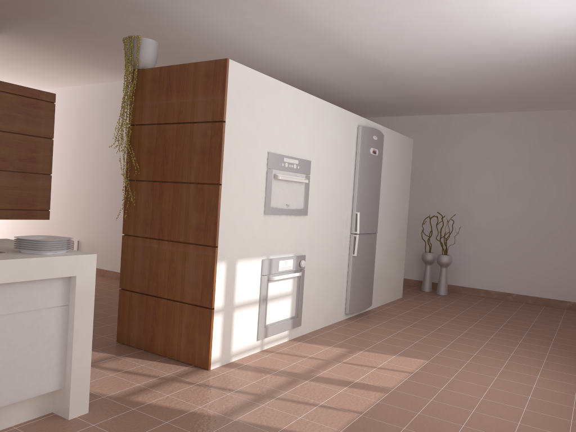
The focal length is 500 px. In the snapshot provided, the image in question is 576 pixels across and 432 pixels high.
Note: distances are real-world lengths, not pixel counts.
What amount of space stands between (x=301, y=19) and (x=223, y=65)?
944 mm

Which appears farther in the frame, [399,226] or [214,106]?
[399,226]

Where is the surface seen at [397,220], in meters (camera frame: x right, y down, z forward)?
(1.32, 0.06, 6.00)

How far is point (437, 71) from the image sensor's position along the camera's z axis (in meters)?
4.92

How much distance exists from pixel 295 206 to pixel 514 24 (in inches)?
81.9

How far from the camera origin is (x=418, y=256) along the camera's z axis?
7.27 metres

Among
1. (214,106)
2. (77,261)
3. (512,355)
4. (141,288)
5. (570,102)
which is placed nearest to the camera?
(77,261)

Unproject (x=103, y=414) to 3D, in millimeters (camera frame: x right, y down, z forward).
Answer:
(-920, 990, 2484)

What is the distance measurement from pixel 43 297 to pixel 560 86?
17.1ft

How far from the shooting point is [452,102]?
6.26 meters

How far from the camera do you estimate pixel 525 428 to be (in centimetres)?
264

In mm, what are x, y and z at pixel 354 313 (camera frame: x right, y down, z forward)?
(674, 996, 5090)

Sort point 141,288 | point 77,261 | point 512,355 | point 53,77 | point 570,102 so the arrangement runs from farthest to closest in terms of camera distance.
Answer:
point 53,77 > point 570,102 > point 512,355 > point 141,288 > point 77,261

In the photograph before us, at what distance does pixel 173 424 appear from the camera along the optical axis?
95.6 inches

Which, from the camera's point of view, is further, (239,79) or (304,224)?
(304,224)

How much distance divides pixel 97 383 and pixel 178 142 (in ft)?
5.21

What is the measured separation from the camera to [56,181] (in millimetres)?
6974

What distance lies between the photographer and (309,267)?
4.23m

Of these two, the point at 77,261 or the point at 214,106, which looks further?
the point at 214,106

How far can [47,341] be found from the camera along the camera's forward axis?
7.62 feet

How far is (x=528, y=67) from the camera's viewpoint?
460 centimetres

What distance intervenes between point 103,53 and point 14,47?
0.90 meters

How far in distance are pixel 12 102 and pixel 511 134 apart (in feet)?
19.1
